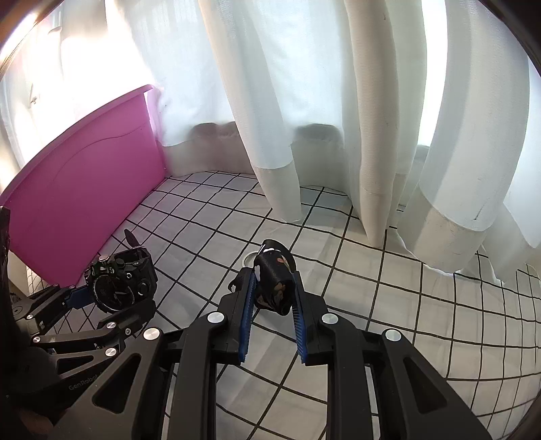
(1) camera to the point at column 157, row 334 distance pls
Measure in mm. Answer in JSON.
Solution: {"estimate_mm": 63}
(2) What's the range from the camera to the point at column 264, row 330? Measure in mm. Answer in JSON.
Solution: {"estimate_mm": 160}
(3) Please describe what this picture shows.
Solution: A black gripper is positioned over a pale surface patterned with dark grid lines, holding a dark patterned item, with white curtains behind and a magenta panel at the left.
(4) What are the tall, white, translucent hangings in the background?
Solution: Curtains
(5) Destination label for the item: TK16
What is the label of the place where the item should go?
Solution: TK16
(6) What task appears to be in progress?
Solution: Gripping or handling a small item
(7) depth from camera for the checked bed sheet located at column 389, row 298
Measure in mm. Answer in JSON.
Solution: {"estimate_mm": 163}
